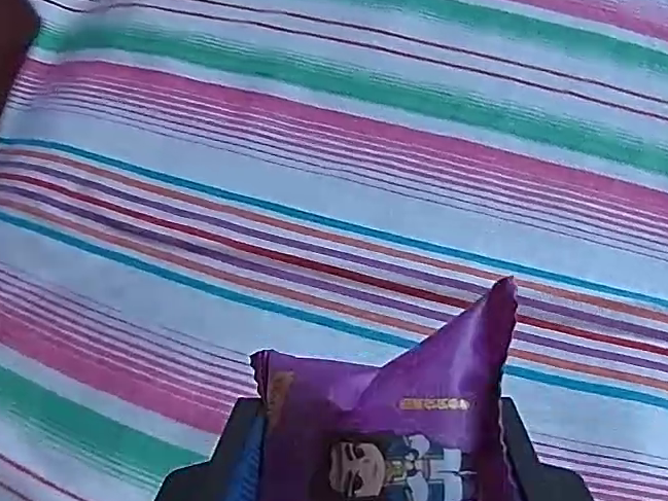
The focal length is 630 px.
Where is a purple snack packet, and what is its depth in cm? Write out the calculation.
Location: (383, 468)
Edge pixels: (263, 462), (505, 461)
Span in the image = √((505 − 263)² + (462 − 461)²) = 242 px
Actual span ≈ 4.1 cm
Distance = focal length × actual span ÷ span in the image = 630 × 4.1 ÷ 242 = 10.7 cm
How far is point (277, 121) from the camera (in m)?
0.21
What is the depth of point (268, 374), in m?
0.11
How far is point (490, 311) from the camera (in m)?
0.11
